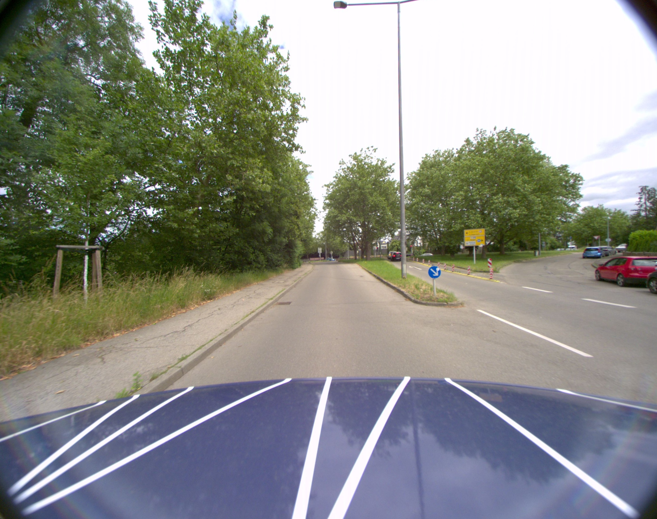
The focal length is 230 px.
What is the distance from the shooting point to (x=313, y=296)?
9520mm

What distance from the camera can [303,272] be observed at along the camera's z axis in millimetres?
21236

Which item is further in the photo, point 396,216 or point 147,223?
point 396,216

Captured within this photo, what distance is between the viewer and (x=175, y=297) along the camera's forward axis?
5.94 m

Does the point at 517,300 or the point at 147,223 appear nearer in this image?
the point at 517,300

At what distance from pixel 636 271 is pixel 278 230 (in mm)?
18378

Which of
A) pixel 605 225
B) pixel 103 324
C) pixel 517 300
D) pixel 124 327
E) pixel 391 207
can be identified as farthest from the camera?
pixel 605 225

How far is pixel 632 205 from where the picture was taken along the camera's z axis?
28354 millimetres

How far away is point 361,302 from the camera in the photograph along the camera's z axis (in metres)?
8.14

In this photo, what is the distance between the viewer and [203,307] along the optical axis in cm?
710

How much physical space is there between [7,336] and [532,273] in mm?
26462

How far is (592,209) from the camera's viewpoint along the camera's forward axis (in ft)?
214

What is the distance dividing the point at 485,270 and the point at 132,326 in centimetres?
2338

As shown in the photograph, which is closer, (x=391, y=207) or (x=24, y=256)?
(x=24, y=256)

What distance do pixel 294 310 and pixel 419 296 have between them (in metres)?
4.11

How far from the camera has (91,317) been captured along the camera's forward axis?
4.00m

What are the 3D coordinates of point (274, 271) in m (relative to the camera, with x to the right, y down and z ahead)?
(-4.11, 0.70, 17.02)

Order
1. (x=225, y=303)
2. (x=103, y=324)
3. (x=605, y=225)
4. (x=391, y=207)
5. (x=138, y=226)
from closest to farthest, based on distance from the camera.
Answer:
(x=103, y=324) → (x=225, y=303) → (x=138, y=226) → (x=391, y=207) → (x=605, y=225)

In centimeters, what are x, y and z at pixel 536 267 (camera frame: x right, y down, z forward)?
(2094, 57, 2333)

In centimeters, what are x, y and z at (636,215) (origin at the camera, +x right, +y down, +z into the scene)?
(3964, -597, 2982)

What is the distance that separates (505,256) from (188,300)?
151ft

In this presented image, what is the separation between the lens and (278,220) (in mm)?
15581

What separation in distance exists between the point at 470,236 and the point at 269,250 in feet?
76.8
